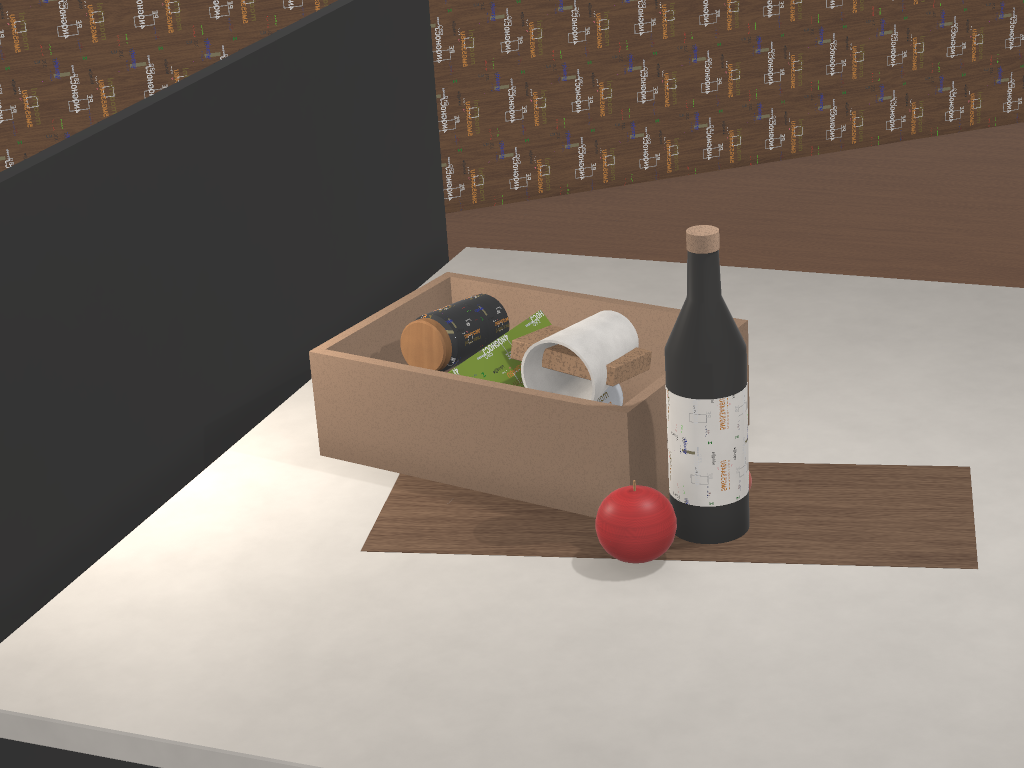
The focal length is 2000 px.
What's the distance to the cup located at (591, 347) from the camera position?
By my estimate, the cup located at (591, 347) is 6.6 feet from the camera.
How far does the bottle located at (707, 405) sit from pixel (577, 303)?
The bottle located at (707, 405) lies at a distance from pixel (577, 303) of about 1.2 feet.
Which one is closer up, pixel (627, 620) or pixel (661, 293)?
Measured from the camera, the closer of pixel (627, 620) and pixel (661, 293) is pixel (627, 620).
How far is the bottle located at (707, 405) from where the picture was taken?
The bottle located at (707, 405) sits 6.0 feet from the camera.
Find the depth of the jar located at (453, 332).
The range from the camera to the jar located at (453, 332) is 6.9 feet.
